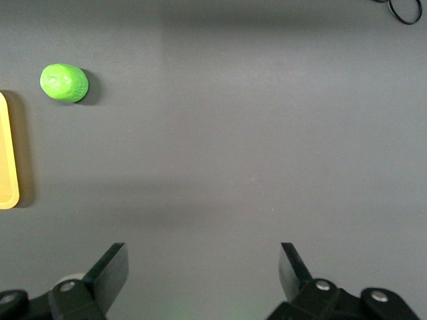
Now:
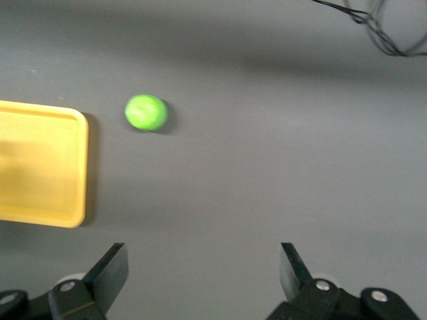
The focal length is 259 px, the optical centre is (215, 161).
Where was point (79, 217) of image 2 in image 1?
[16, 199]
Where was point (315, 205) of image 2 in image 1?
[254, 163]
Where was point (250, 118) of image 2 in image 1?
[175, 78]
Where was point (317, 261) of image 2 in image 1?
[264, 219]
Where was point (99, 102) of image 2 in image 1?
[16, 77]
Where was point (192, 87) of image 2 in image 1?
[110, 51]
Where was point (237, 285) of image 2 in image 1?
[187, 251]
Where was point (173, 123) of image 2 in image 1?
[96, 92]
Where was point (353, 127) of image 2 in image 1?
[283, 77]
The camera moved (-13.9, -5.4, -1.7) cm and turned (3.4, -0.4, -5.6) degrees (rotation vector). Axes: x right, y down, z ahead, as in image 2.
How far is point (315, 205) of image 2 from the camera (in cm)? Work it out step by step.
In image 1: (254, 163)
Lens distortion: small
With the camera's turn undone = (254, 163) rotated by (-3.4, 0.4, 5.6) degrees = (255, 182)
Parallax in x = 255 - 315 = -60 px
Pixels from centre = 255 - 215 = 40 px
Depth = (focal length · move right - pixels from centre · move ahead) / parallax = (259 · (-13.9) - 40 · (-1.7)) / (-60) = (-3600.1 - (-68)) / (-60) = -3532.1 / (-60) = 58.9 cm
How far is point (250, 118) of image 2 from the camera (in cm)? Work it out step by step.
In image 1: (175, 78)
Lens distortion: small
With the camera's turn undone = (175, 78) rotated by (-3.4, 0.4, 5.6) degrees = (185, 91)
Parallax in x = 185 - 250 = -65 px
Pixels from centre = 185 - 215 = -30 px
Depth = (focal length · move right - pixels from centre · move ahead) / parallax = (259 · (-13.9) - (-30) · (-1.7)) / (-65) = (-3600.1 - 51) / (-65) = -3651.1 / (-65) = 56.2 cm
